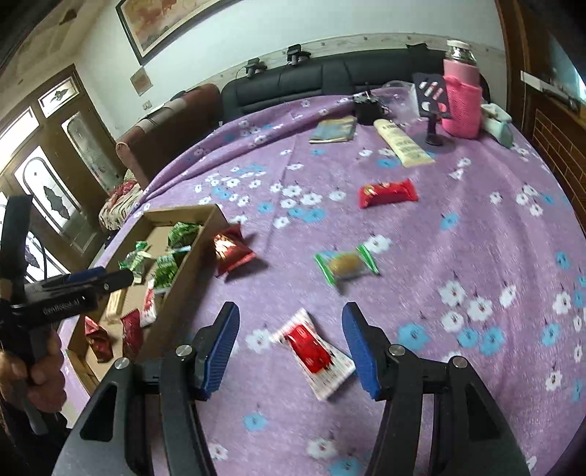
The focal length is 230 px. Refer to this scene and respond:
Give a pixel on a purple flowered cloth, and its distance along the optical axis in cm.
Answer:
(458,238), 18.1 cm

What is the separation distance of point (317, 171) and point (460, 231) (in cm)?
21.4

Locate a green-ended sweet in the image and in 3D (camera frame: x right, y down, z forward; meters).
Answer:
(346, 266), at (0.049, 0.016, 0.191)

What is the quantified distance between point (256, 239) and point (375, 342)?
0.685ft

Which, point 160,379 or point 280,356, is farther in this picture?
point 280,356

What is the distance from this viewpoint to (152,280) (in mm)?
268

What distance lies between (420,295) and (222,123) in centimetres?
175.6

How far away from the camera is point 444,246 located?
0.18 meters

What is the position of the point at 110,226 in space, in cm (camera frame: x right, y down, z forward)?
(-205.3, -24.6, 196.4)

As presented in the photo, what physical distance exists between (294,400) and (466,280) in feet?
0.58

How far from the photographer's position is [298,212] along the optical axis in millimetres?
277

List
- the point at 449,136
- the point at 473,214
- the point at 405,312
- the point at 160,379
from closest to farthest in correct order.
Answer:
1. the point at 160,379
2. the point at 405,312
3. the point at 473,214
4. the point at 449,136

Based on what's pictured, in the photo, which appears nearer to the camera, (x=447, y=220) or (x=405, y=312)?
(x=405, y=312)

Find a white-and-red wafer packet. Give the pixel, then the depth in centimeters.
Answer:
(315,353), 15.1 centimeters

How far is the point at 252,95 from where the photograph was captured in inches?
50.03

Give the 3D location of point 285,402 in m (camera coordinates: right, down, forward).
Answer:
(-0.003, 0.120, 0.145)

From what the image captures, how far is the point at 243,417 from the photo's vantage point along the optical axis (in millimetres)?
143

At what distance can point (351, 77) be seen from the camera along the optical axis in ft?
3.28

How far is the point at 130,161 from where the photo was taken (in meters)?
1.08

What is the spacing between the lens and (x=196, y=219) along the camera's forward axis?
1.032ft
